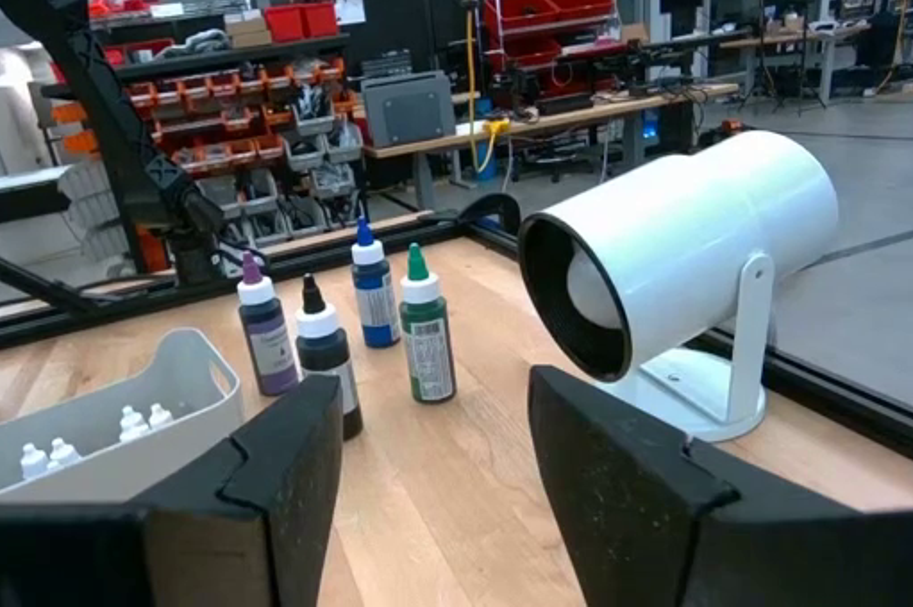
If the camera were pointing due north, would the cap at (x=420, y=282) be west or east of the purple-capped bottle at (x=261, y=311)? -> East.
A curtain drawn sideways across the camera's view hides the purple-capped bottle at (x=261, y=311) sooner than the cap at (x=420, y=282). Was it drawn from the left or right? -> Left.
